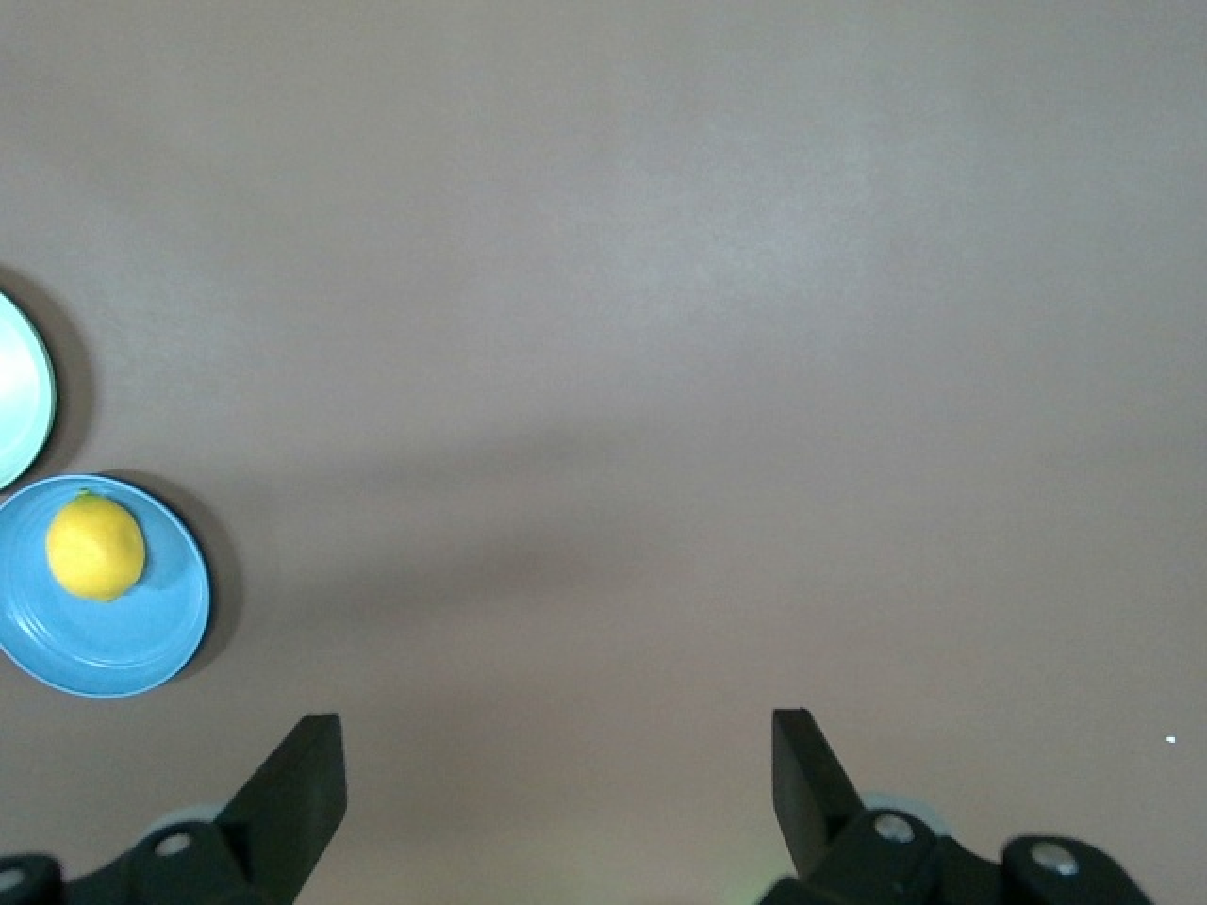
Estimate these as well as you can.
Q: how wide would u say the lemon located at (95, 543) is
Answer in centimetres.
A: 8.0 centimetres
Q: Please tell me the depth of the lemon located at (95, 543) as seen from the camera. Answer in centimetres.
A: 57.9 centimetres
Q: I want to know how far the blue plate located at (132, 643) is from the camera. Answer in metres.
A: 0.642 metres
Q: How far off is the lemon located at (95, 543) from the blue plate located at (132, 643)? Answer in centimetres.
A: 11.5 centimetres
